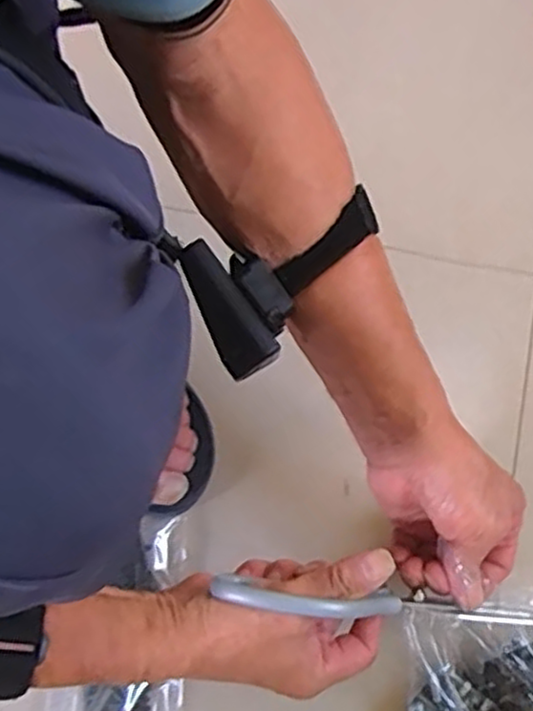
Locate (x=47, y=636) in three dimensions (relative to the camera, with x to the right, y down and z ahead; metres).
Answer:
(-0.100, 0.131, 0.340)

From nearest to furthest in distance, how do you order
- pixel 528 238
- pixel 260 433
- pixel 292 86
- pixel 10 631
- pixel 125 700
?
pixel 10 631, pixel 292 86, pixel 125 700, pixel 260 433, pixel 528 238

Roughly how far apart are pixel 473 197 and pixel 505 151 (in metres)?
0.05

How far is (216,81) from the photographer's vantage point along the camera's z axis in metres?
0.36

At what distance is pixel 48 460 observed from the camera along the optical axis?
6.26 inches

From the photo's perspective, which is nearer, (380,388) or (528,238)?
(380,388)

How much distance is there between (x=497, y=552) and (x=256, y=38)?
1.010 ft

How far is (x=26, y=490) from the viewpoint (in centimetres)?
15.8

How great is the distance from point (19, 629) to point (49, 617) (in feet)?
0.04

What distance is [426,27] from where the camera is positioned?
2.248 feet

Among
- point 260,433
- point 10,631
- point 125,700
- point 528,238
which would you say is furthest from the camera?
point 528,238

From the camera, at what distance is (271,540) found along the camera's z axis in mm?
500

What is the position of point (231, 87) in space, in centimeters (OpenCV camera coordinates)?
(-1.4, -12.4, 36.2)

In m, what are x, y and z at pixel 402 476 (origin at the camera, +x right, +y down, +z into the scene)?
(0.078, 0.069, 0.400)

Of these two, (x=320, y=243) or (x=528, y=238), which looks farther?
(x=528, y=238)

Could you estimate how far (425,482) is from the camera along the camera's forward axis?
0.39m

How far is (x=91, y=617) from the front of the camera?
0.35 metres

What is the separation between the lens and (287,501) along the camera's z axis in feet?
1.67

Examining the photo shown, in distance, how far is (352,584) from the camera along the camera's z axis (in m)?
0.38

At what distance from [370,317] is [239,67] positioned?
13.3 cm

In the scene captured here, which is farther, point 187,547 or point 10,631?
point 187,547

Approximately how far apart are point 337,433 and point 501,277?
0.18 m

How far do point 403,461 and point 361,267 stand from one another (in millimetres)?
109
